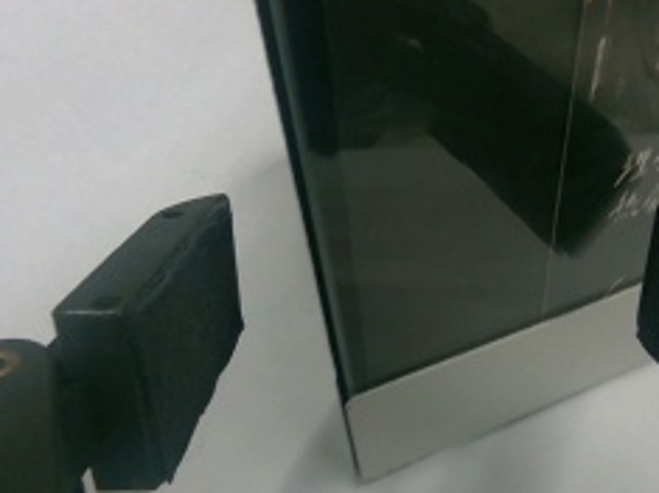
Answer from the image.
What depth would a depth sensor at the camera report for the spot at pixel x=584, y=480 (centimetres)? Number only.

11.7

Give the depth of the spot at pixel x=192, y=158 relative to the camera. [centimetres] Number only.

17.8

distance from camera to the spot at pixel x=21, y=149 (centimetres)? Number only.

18.4

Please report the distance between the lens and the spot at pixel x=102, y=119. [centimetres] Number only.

19.0

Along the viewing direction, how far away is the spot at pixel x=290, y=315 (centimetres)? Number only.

14.5

